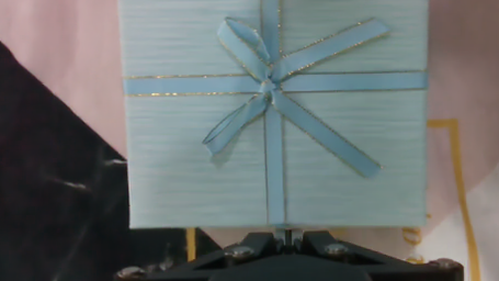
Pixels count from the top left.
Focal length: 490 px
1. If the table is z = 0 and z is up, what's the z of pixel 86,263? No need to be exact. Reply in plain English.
Relative to the table, the height of pixel 86,263 is 0 cm.
